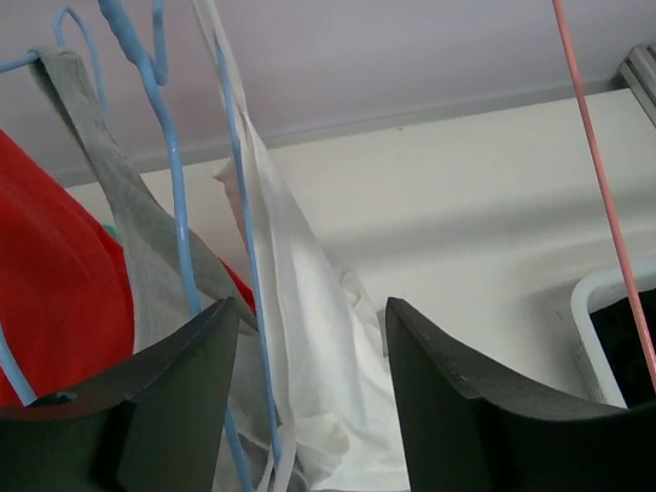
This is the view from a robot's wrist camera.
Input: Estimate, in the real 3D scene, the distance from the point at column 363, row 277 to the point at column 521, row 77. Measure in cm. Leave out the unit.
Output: 35.8
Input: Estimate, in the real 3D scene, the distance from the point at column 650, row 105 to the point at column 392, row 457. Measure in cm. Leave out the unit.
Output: 56.9
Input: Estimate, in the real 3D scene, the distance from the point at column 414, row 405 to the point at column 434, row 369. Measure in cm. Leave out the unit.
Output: 2.2
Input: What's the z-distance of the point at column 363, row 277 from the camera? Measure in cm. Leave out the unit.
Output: 55.8
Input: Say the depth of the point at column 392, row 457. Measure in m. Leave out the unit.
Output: 0.453
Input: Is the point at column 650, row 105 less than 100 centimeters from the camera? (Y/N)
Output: Y
